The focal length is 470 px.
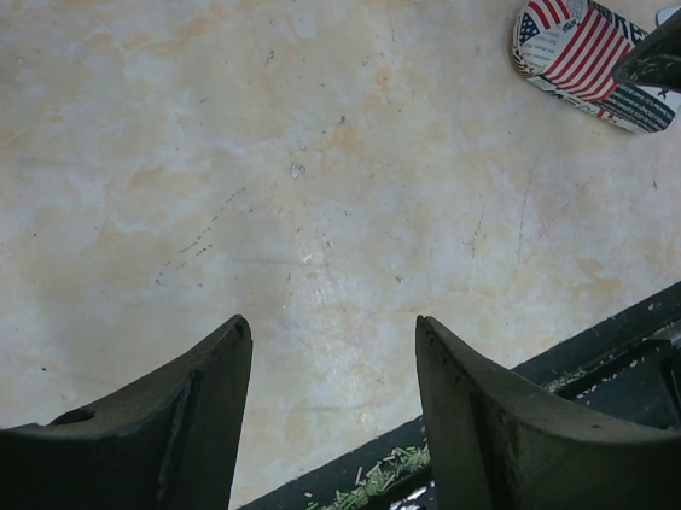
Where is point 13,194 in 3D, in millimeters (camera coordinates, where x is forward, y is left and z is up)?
(212, 150, 28)

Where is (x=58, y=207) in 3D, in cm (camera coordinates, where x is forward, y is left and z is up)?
(21.9, 13.3, 2.2)

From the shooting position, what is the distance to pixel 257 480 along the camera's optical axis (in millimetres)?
248

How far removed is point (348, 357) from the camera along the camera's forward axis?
10.81 inches

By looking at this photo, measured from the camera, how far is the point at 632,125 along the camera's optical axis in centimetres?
36.7

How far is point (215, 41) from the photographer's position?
0.255 meters

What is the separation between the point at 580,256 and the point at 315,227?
0.701 feet

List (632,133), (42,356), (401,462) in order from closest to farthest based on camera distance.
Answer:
(42,356), (401,462), (632,133)

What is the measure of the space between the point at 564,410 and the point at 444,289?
0.230m

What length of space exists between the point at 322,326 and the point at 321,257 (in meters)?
0.039

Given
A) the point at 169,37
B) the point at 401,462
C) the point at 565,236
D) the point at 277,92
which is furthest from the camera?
the point at 565,236

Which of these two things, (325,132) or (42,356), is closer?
(42,356)

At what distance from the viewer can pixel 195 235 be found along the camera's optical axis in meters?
0.244

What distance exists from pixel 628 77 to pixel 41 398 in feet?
1.206

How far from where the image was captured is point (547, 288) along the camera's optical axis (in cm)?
34.2

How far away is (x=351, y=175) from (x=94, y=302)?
155 millimetres

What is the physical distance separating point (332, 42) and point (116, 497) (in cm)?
27.7

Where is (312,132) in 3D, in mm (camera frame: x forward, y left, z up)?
(275, 17, 71)

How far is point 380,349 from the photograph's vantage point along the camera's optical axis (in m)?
0.284

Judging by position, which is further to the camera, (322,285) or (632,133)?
(632,133)

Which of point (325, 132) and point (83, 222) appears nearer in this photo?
point (83, 222)

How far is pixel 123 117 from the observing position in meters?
0.233

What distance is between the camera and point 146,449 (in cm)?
6.8
